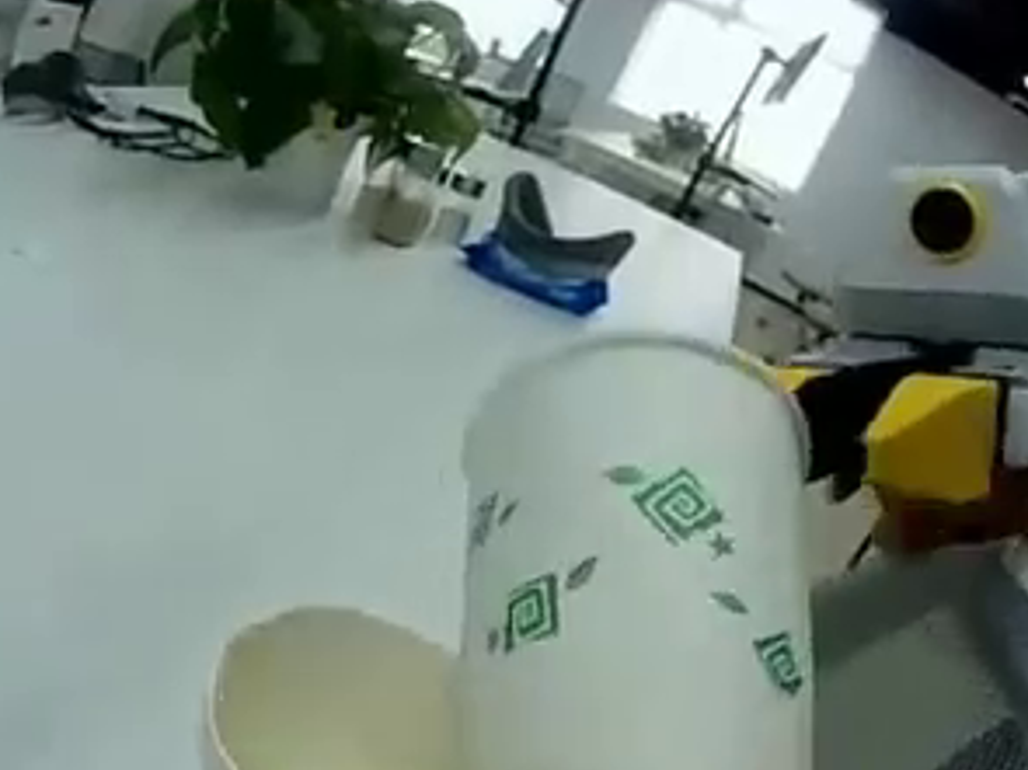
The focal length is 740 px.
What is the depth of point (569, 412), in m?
0.109
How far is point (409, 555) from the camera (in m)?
0.385
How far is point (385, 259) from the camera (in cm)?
74.4
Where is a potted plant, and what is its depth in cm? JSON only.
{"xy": [311, 67], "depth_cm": 61.5}
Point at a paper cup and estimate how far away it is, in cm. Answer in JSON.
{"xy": [635, 601], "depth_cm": 9.2}
